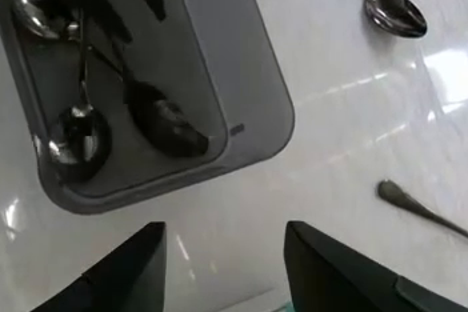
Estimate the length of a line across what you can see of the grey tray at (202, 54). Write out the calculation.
Real size ≈ 18.5 cm
Edges: (22, 104), (261, 24)
Apparent size = √((261 - 22)² + (104 - 24)²) = 252 px
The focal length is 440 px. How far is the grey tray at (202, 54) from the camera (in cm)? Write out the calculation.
Distance from the camera = focal length × real size / apparent size = 440 × 18.5 / 252 = 32.3 cm
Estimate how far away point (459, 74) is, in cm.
37.7
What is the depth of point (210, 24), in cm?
32.4
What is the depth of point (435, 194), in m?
0.355
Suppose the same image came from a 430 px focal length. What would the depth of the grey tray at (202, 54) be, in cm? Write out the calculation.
Distance from the camera = focal length × real size / apparent size = 430 × 18.5 / 252 = 31.6 cm
